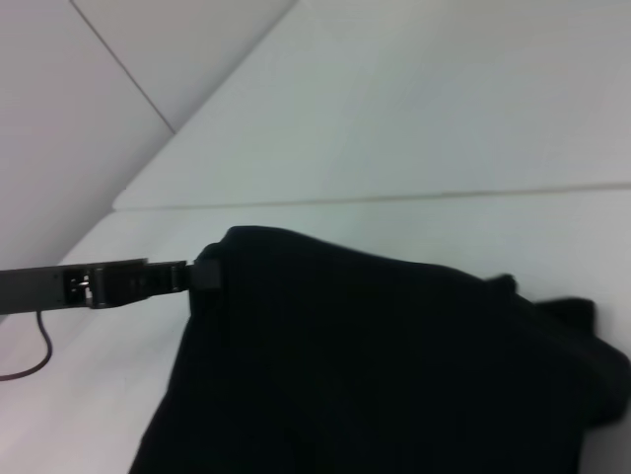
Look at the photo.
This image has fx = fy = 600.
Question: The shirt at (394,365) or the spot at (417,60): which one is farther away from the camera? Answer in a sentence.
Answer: That would be the spot at (417,60).

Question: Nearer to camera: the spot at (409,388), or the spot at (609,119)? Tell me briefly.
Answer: the spot at (409,388)

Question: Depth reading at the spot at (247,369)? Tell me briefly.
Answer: Looks like 16.1 inches.

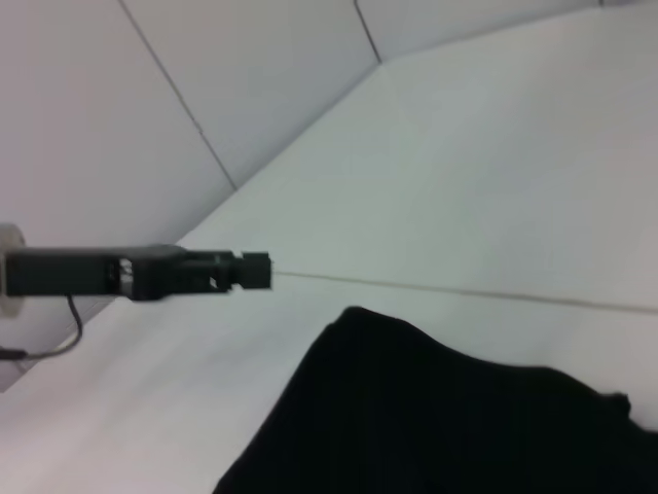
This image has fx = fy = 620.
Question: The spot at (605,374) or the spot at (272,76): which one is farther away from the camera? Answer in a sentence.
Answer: That would be the spot at (272,76).

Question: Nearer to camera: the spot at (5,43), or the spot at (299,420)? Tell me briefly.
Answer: the spot at (299,420)

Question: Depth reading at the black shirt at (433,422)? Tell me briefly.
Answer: Looks like 15.5 inches.

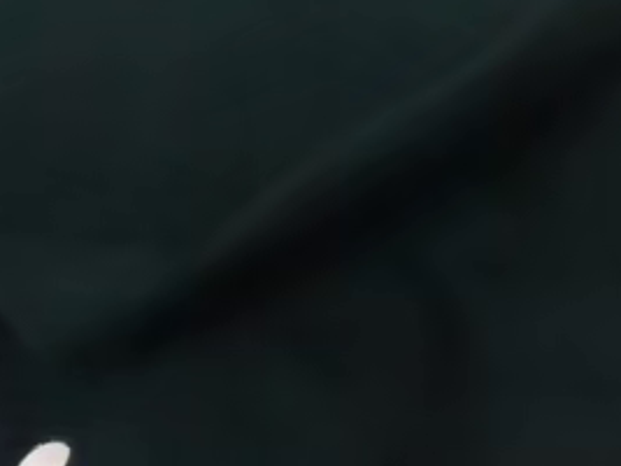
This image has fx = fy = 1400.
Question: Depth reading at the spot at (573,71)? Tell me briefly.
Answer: Looks like 11.4 inches.

